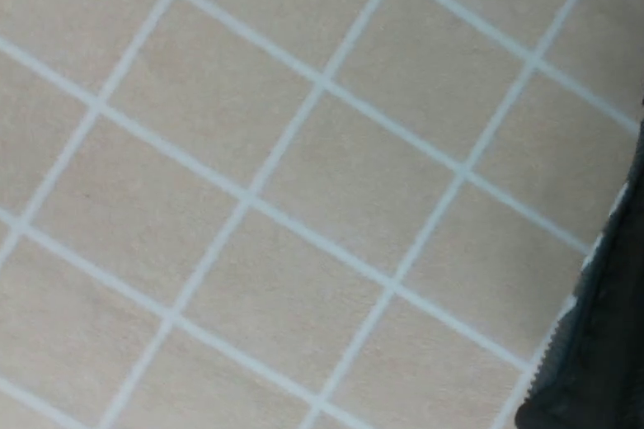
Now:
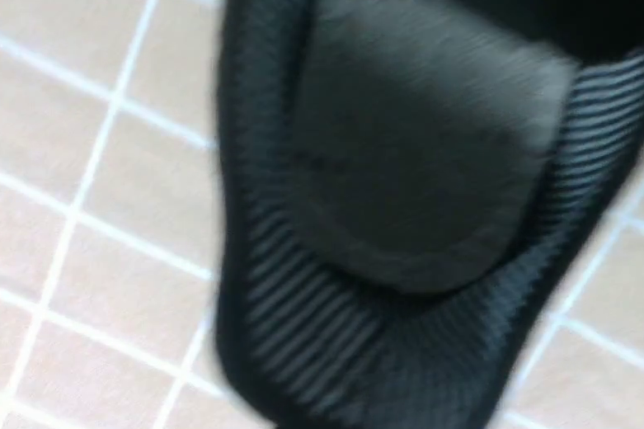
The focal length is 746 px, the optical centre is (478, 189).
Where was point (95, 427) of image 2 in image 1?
out of view
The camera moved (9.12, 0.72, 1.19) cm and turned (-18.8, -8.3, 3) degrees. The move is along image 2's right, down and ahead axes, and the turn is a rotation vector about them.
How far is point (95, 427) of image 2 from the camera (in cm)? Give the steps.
In image 1: out of view, so can't triangulate
Estimated depth ≈ 25.8 cm
